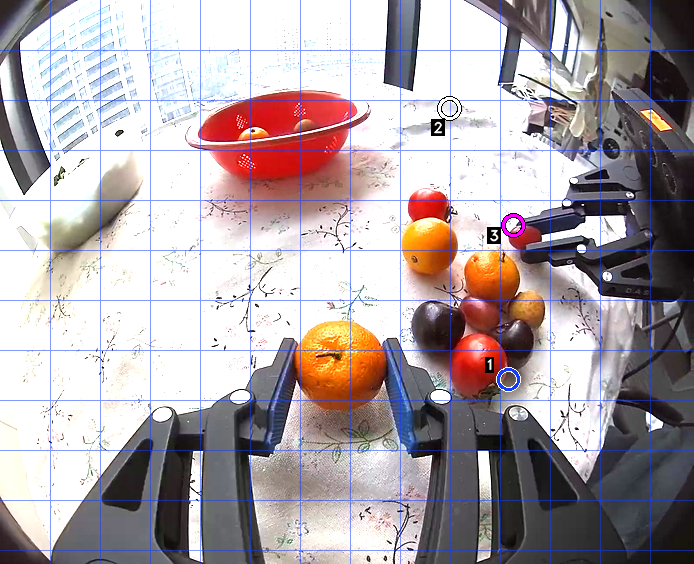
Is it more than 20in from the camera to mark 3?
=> no
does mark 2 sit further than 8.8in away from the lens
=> yes
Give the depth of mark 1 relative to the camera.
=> That's 5.7in.
